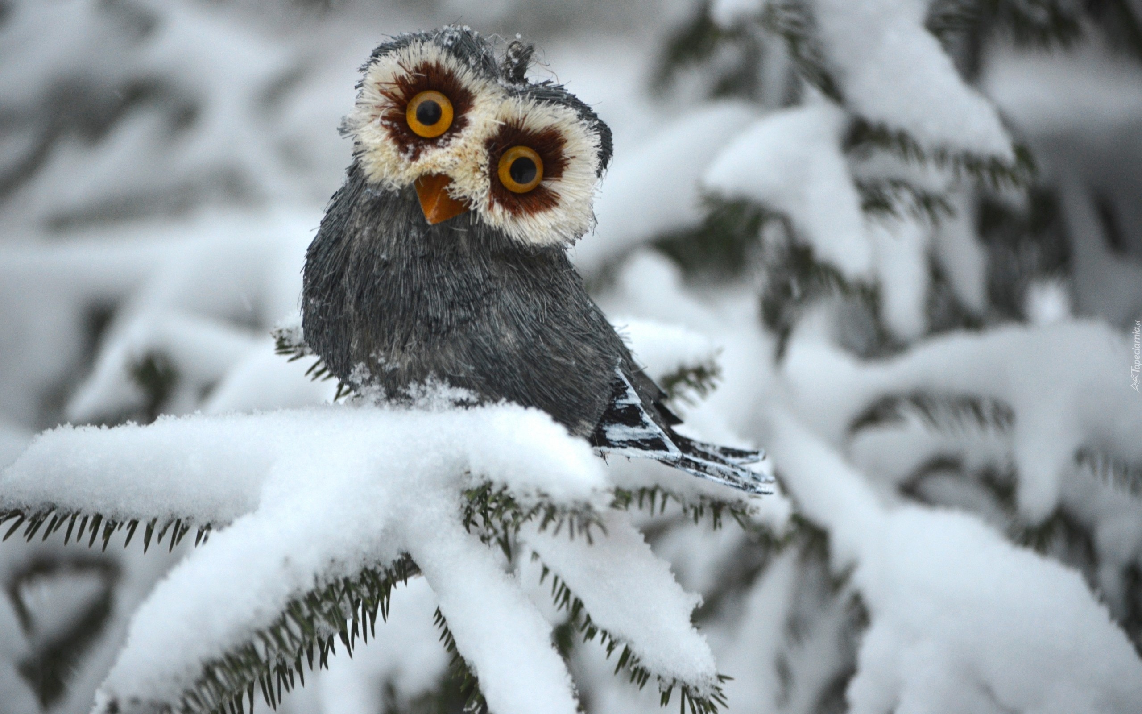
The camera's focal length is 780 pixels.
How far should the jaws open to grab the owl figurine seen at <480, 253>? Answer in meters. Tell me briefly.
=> The owl figurine seen at <480, 253> is roughly 0.095 meters across.
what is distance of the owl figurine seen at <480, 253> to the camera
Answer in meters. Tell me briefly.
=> Looking through the camera, the owl figurine seen at <480, 253> is about 0.212 meters away.
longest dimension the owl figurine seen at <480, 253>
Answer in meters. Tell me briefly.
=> The real-world length of the owl figurine seen at <480, 253> comes to approximately 0.155 meters.
